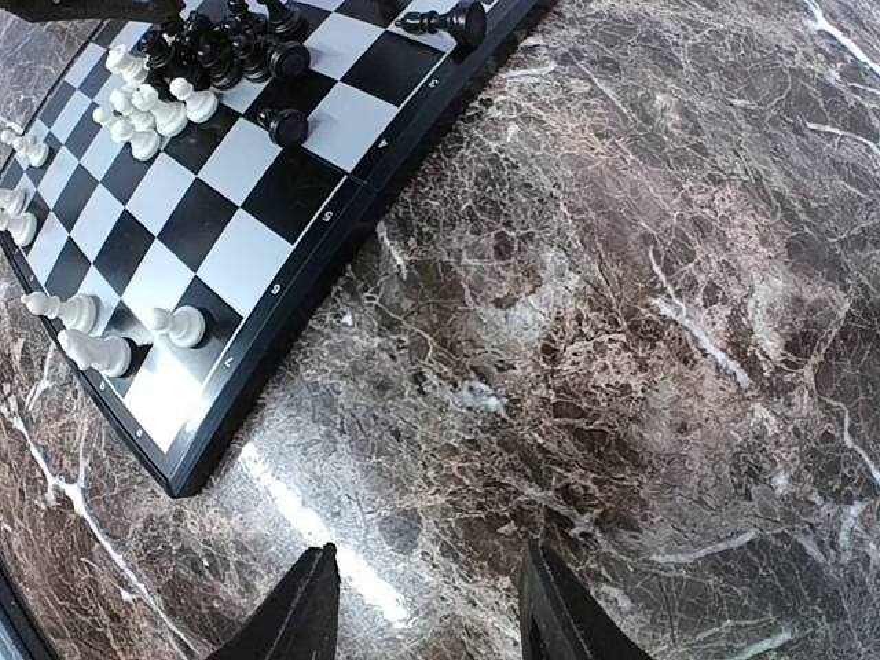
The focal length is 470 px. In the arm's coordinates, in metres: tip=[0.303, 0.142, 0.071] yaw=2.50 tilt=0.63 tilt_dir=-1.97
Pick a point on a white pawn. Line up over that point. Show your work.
White pawn: at (184, 326)
Spot straight below the gripper: (461, 511)
Gap right in the picture ≈ -0.099 m
Gap up in the picture ≈ 0.064 m
Picture right, in the arm's axes = (cos(yaw), sin(yaw)) = (cos(2.50), sin(2.50)) = (-0.801, 0.598)
Picture up, in the arm's axes = (-sin(yaw), cos(yaw)) = (-0.598, -0.801)
Move = gap right × picture right + gap up × picture up = -0.099 × (-0.801, 0.598) + 0.064 × (-0.598, -0.801) = (0.041, -0.110) m
Goal = tip + move = (0.303, 0.142) + (0.041, -0.110) = (0.344, 0.032) m
Length of the move = √(0.041² + (-0.110)²) = 0.117 m
Already lined up (within 0.02 m)? 0.117 ≥ 0.02, so no
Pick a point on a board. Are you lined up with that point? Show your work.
Board: at (237, 227)
Spot straight below the gripper: (461, 511)
Gap right in the picture ≈ -0.084 m
Gap up in the picture ≈ 0.104 m
Picture right, in the arm's axes = (cos(yaw), sin(yaw)) = (cos(2.50), sin(2.50)) = (-0.801, 0.598)
Picture up, in the arm's axes = (-sin(yaw), cos(yaw)) = (-0.598, -0.801)
Move = gap right × picture right + gap up × picture up = -0.084 × (-0.801, 0.598) + 0.104 × (-0.598, -0.801) = (0.005, -0.134) m
Goal = tip + move = (0.303, 0.142) + (0.005, -0.134) = (0.308, 0.008) m
Length of the move = √(0.005² + (-0.134)²) = 0.134 m
Lined up (within 0.02 m)? 0.134 ≥ 0.02, so no
